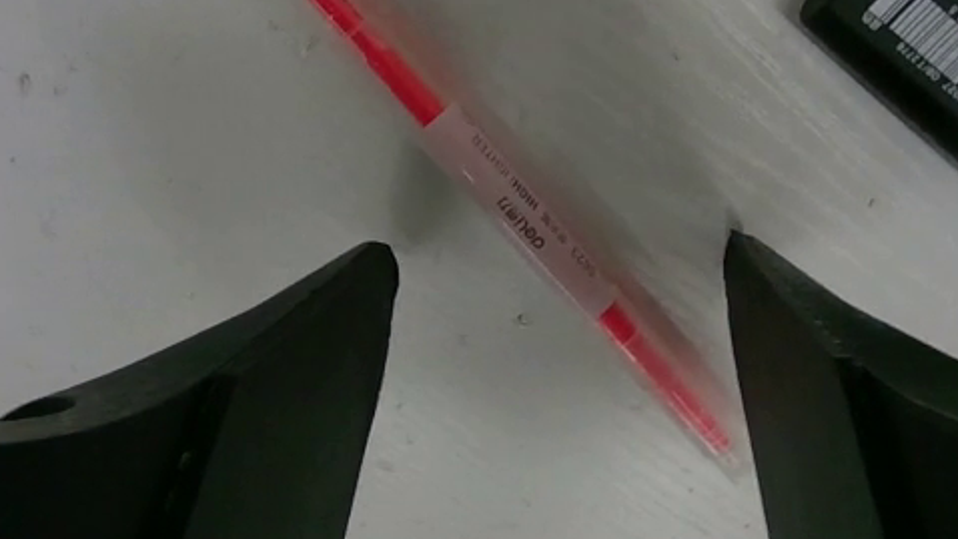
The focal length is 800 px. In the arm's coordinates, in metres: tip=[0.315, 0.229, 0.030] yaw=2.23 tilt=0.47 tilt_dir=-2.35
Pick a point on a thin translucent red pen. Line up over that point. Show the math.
Thin translucent red pen: pixel (482, 173)
Going straight down, the gripper lands at: (559, 256)
Gap right in the image ~ -0.013 m
Gap up in the image ~ 0.018 m
Image right, in the arm's axes = (cos(yaw), sin(yaw)) = (cos(2.23), sin(2.23)) = (-0.612, 0.790)
Image up, in the arm's axes = (-sin(yaw), cos(yaw)) = (-0.790, -0.612)
Move = gap right * image right + gap up * image up = -0.013 * (-0.612, 0.790) + 0.018 * (-0.790, -0.612) = (-0.006, -0.021) m
Goal = tip + move = (0.315, 0.229) + (-0.006, -0.021) = (0.309, 0.208) m
Length of the move = sqrt((-0.006)**2 + (-0.021)**2) = 0.022 m
Lined up before moving (within 0.02 m)? 0.022 >= 0.02, so no
